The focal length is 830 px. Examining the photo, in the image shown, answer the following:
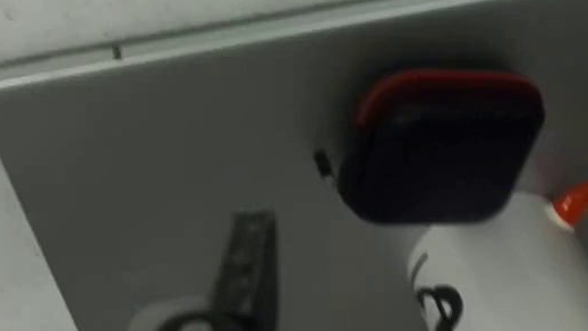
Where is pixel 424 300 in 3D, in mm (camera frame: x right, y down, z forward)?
(60, 62, 379)

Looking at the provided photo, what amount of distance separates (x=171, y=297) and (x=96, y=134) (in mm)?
101

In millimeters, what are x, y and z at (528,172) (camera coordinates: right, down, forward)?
(107, 3, 374)

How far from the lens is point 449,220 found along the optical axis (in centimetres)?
34.0

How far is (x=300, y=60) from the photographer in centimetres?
31.1

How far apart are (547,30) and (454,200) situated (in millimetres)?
77

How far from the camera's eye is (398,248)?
393 millimetres

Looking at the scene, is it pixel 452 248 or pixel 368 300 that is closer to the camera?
pixel 452 248

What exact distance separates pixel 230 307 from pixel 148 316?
0.902 feet

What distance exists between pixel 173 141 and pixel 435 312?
0.139m

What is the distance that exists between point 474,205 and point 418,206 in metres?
0.024

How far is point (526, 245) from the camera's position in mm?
359

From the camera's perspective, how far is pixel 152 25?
31.0 centimetres

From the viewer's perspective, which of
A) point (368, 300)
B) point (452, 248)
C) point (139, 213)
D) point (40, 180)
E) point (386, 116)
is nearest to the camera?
point (386, 116)

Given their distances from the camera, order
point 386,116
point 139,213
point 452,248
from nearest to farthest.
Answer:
point 386,116
point 139,213
point 452,248

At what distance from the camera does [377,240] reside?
1.267 feet

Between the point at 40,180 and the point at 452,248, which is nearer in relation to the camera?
the point at 40,180

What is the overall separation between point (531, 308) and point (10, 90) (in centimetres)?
21.6

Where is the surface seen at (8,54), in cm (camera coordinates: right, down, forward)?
(-10.4, -4.0, 30.7)

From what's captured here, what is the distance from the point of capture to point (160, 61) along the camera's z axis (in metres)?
0.301

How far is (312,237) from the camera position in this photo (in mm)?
376

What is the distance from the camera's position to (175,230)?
1.173ft
